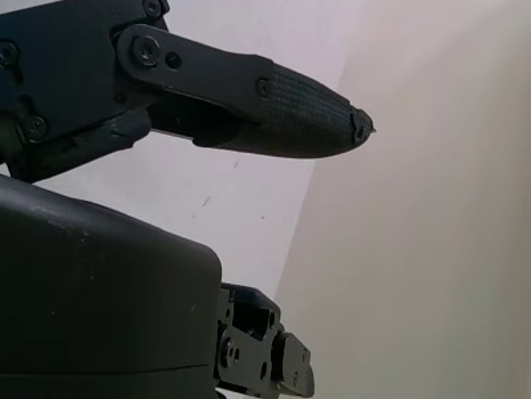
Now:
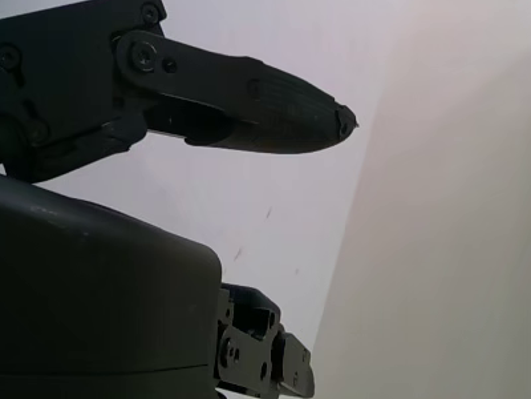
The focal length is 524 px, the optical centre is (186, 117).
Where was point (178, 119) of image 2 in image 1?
on the gripper
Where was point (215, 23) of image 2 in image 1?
out of view
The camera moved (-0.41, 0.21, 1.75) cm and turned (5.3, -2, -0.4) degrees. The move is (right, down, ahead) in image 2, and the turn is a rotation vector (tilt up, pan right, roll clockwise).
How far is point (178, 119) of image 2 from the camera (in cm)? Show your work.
Same point in image 1: it moves with the camera, so can't triangulate
Estimated depth ≈ 10.1 cm
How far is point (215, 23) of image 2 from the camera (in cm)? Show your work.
Same point in image 1: out of view, so can't triangulate
Estimated depth ≈ 31.7 cm
